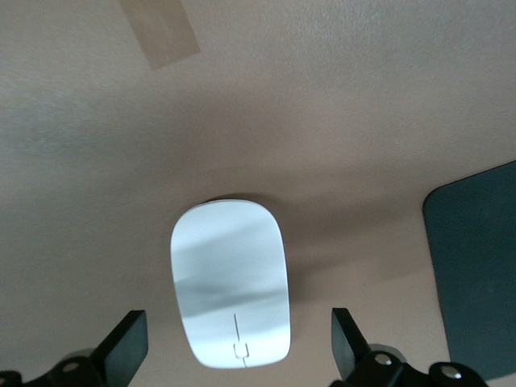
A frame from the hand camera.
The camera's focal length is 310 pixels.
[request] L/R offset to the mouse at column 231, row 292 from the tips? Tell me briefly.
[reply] It's 0.5 centimeters left.
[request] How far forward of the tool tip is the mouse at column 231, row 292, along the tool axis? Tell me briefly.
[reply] Approximately 0.8 centimeters.
